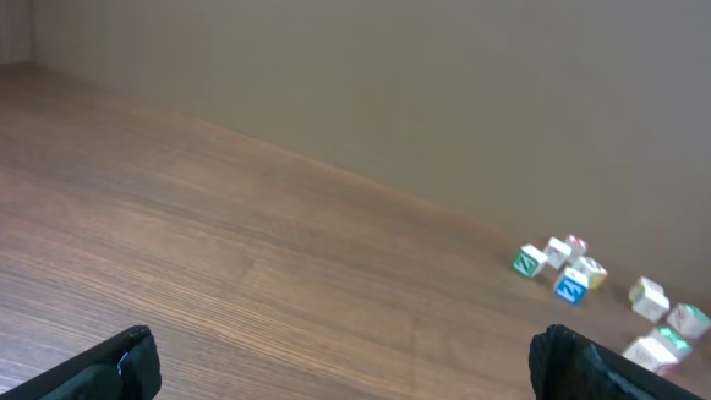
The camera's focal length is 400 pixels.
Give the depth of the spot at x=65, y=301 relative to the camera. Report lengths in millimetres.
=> I'd estimate 278 millimetres.
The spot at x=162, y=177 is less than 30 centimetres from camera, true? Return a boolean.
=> False
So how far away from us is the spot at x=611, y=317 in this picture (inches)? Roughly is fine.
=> Its depth is about 20 inches.
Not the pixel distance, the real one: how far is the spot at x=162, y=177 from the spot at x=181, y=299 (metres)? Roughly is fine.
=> 0.19 metres
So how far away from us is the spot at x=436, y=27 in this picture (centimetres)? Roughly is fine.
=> The camera is 54 centimetres from the spot at x=436, y=27.
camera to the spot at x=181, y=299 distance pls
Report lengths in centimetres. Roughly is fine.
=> Estimated at 31 centimetres.
